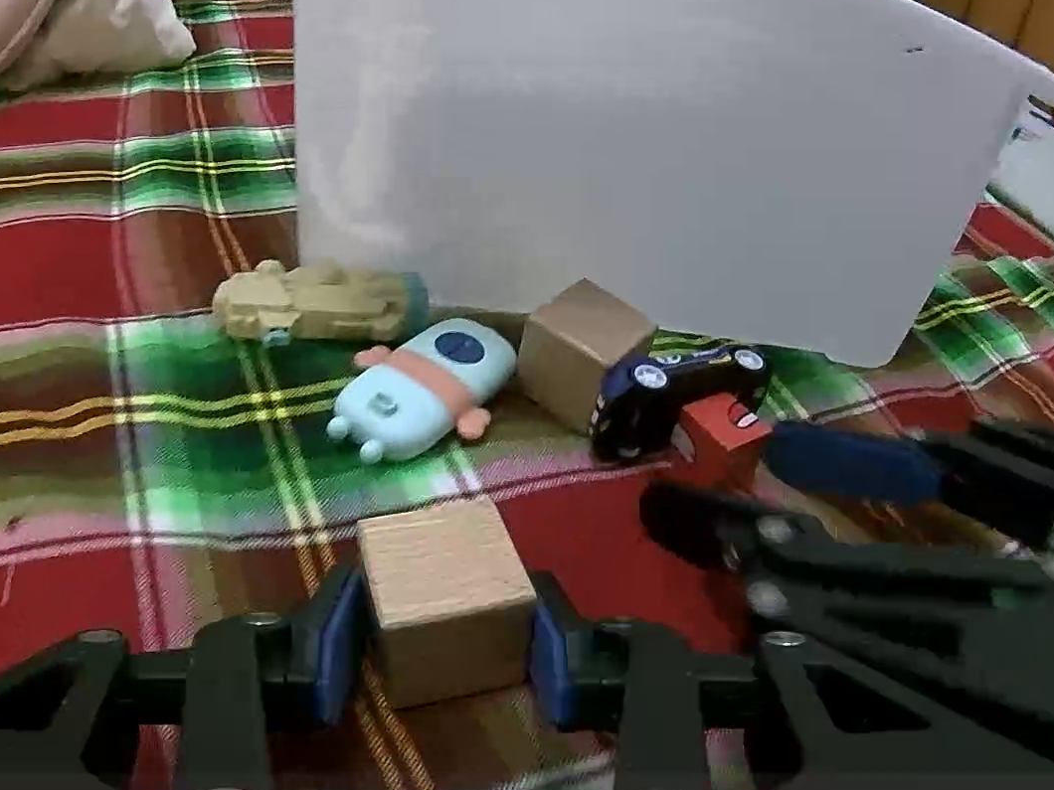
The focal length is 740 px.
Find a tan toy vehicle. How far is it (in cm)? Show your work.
Pixel: (311, 303)
Edge pixels: (213, 299), (426, 304)
Apparent size = √((426 - 213)² + (304 - 299)²) = 213 px
Actual size ≈ 6.5 cm
Depth = focal length · actual size / apparent size = 740 · 6.5 / 213 = 22.6 cm
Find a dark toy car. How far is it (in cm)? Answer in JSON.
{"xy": [674, 387], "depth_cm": 19.4}
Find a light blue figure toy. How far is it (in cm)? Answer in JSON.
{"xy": [427, 393], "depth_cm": 20.0}
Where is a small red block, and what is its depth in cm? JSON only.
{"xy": [723, 435], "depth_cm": 18.9}
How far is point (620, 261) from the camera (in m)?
0.233
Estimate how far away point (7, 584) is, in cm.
14.5
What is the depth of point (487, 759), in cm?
13.3
